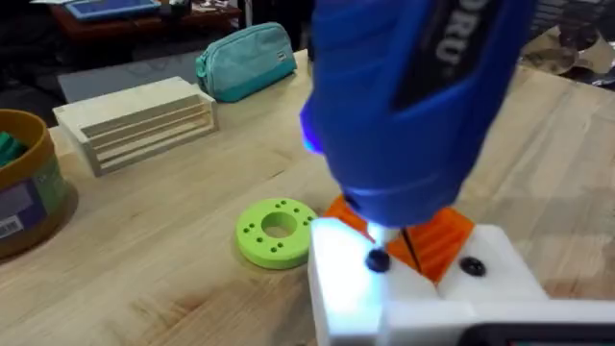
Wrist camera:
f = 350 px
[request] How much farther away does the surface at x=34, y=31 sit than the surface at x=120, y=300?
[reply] approximately 162.2 cm
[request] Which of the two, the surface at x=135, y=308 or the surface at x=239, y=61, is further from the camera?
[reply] the surface at x=239, y=61
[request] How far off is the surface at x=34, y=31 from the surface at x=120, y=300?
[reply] approximately 228.8 cm
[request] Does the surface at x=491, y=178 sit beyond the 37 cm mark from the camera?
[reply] yep
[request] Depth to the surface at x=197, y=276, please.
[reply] approximately 33.4 cm
